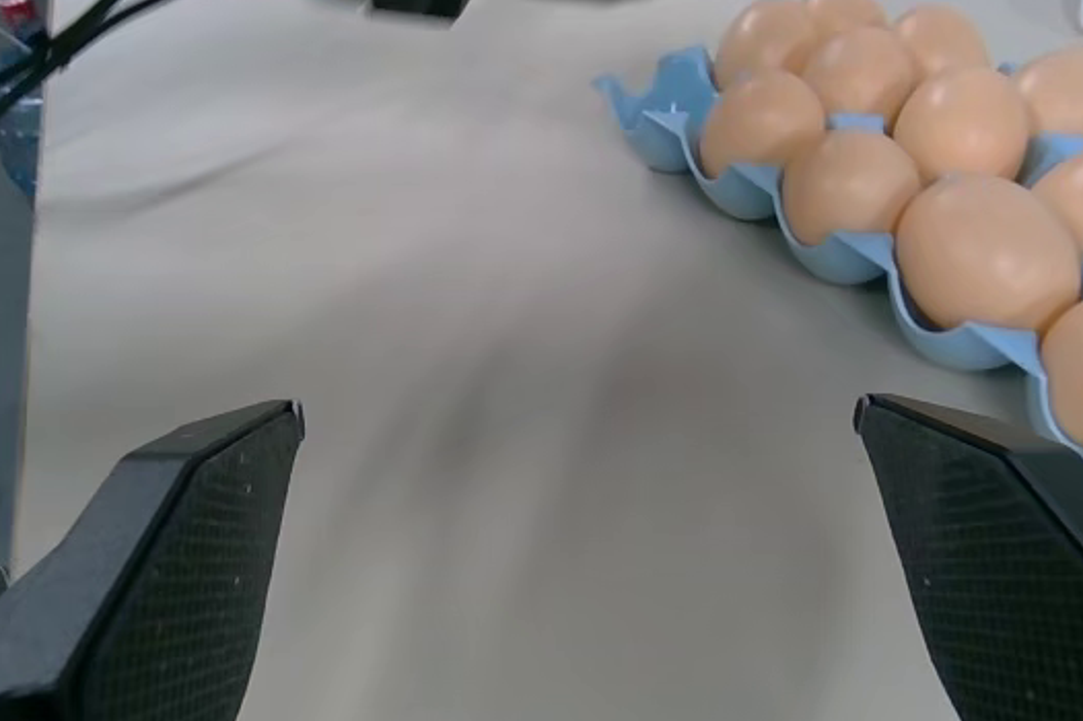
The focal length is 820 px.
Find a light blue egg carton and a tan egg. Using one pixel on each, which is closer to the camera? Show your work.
Light blue egg carton: at (661, 122), depth ≈ 30.1 cm
Tan egg: at (987, 256), depth ≈ 22.5 cm
Compare the depths: 22.5 < 30.1
Closer to the camera: tan egg
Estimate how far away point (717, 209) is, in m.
0.310
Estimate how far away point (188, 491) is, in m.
0.071
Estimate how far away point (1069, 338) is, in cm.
21.4
